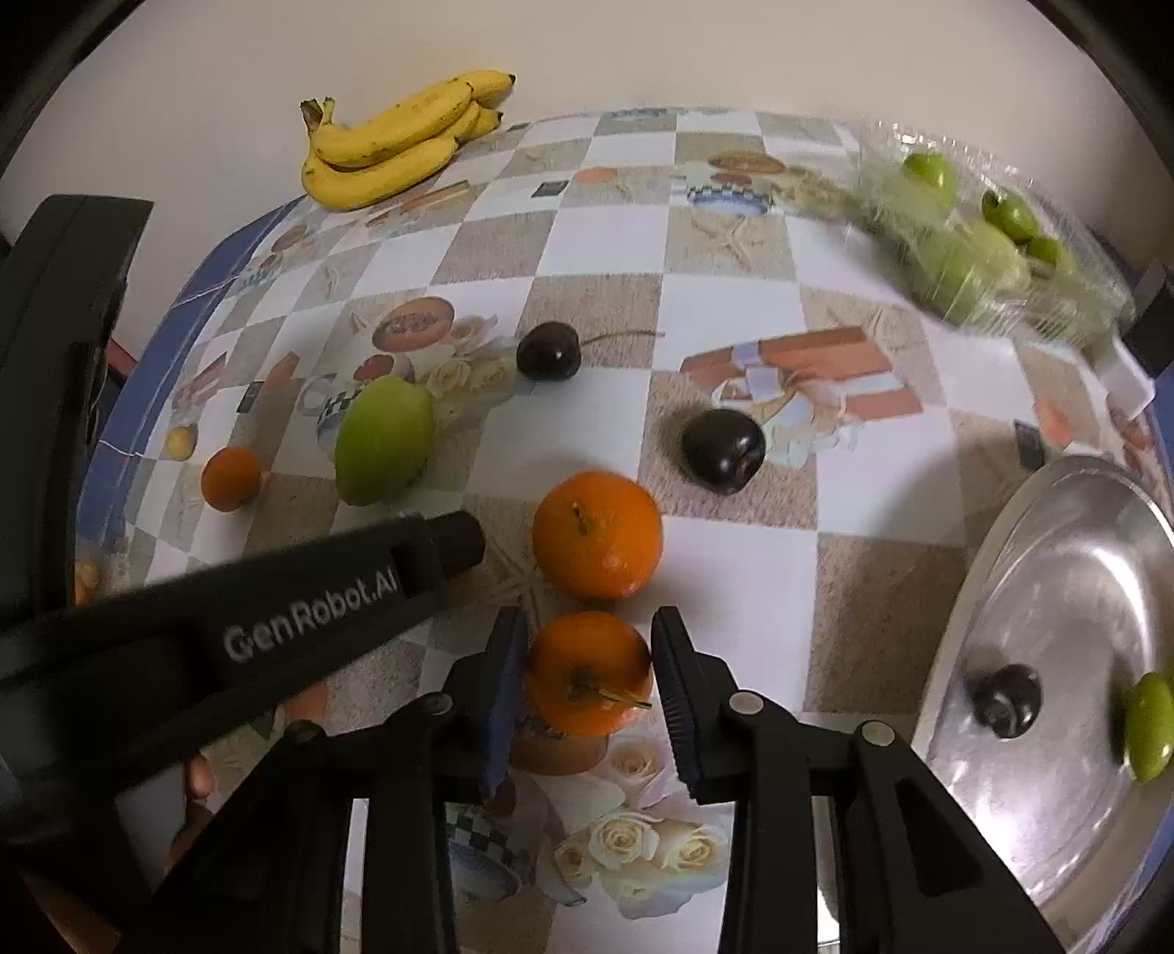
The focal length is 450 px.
(1) Which way should the wrist shift in the image, right or left, to go from hovering above the small green fruit at (389,428) to hovering above the dark fruit at (723,445)?
Solution: Right
(2) Which way would a fan aimed from the dark fruit at (723,445) at the small green fruit at (389,428) push the air, left or right as seen by the camera?
Solution: Left
